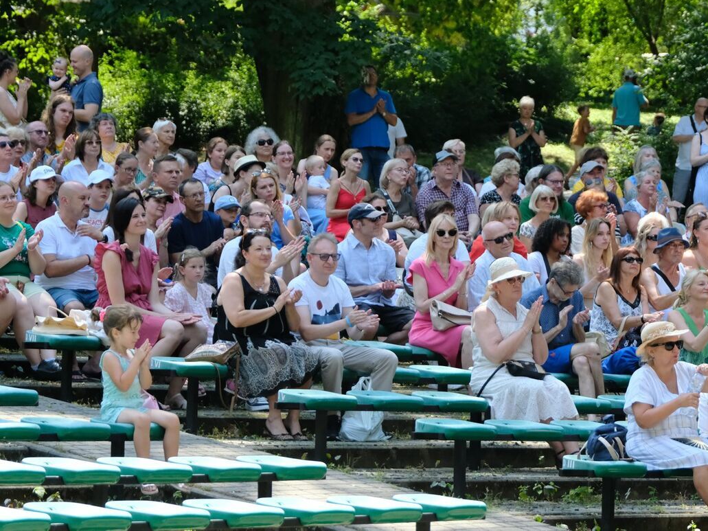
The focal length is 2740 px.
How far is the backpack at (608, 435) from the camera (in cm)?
1609.4
